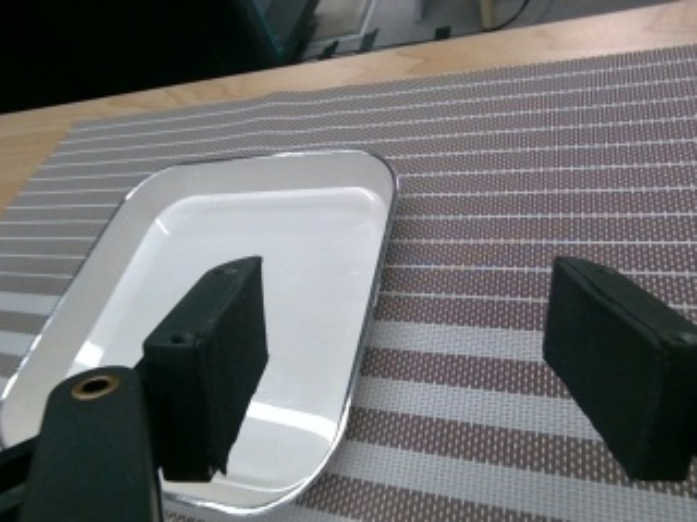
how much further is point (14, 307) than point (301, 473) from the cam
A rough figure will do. about 10 cm
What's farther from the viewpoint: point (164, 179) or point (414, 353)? point (164, 179)
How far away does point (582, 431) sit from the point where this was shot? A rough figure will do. about 14 cm
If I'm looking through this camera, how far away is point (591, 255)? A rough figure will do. about 17 cm
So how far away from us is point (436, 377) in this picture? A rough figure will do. about 16 cm
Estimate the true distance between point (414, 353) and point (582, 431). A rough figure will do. about 6 cm
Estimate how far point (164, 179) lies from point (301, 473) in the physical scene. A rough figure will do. about 17 cm
